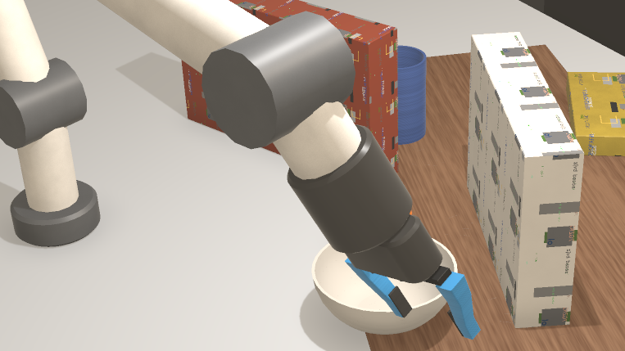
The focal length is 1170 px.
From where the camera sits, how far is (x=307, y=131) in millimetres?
810

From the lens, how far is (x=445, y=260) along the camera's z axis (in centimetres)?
114.7

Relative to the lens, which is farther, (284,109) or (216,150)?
(216,150)

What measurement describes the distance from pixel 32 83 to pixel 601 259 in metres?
0.617

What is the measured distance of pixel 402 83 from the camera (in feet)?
4.592

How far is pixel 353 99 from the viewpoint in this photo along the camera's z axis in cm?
130.7

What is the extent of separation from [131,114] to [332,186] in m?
0.771

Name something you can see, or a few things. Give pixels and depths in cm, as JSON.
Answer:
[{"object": "box", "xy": [608, 114], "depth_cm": 143.0}]

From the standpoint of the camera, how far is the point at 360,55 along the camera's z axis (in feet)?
4.171

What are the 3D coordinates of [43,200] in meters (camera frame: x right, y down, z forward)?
(-0.294, 0.028, 1.269)

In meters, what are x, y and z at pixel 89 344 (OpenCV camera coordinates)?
(-0.216, 0.164, 1.128)

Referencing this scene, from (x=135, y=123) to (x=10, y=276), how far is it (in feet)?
1.155

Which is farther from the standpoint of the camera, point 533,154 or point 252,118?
point 533,154

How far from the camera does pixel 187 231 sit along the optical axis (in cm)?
129.5

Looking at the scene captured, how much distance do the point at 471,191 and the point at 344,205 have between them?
0.512 meters

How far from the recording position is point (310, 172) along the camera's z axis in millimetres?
830

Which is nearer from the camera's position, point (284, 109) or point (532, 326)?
point (284, 109)

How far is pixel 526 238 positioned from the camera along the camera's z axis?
3.504 ft
